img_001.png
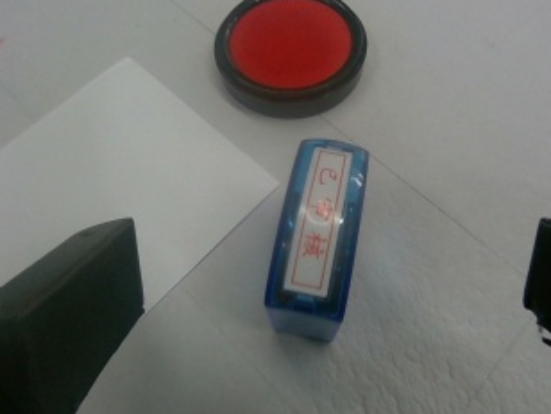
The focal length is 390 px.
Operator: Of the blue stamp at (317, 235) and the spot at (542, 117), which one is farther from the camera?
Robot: the spot at (542, 117)
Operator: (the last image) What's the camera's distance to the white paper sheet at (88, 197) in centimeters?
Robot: approx. 16.7 centimeters
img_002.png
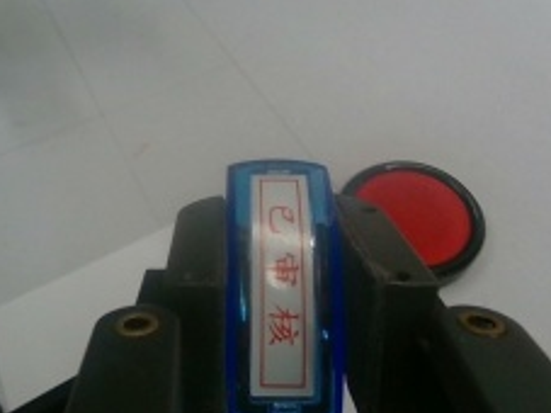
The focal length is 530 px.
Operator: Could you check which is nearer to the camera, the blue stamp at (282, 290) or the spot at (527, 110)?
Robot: the blue stamp at (282, 290)
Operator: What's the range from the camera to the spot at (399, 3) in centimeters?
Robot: approx. 38.0 centimeters
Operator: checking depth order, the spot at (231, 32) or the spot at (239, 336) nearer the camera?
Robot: the spot at (239, 336)
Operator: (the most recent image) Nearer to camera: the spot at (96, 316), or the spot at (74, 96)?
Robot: the spot at (96, 316)
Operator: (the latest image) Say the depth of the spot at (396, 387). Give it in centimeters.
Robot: approx. 8.0 centimeters
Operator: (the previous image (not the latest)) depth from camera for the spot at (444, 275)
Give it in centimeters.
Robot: approx. 14.2 centimeters
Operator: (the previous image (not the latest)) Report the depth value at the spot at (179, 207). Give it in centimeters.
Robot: approx. 16.2 centimeters
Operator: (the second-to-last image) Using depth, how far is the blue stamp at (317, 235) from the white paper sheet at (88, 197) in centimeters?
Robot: approx. 11.7 centimeters
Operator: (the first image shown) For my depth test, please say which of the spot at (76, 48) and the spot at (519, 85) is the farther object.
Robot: the spot at (76, 48)
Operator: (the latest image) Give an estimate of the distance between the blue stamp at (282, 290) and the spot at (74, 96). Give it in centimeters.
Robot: approx. 28.5 centimeters
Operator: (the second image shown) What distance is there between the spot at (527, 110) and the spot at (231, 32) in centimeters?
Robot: approx. 19.3 centimeters
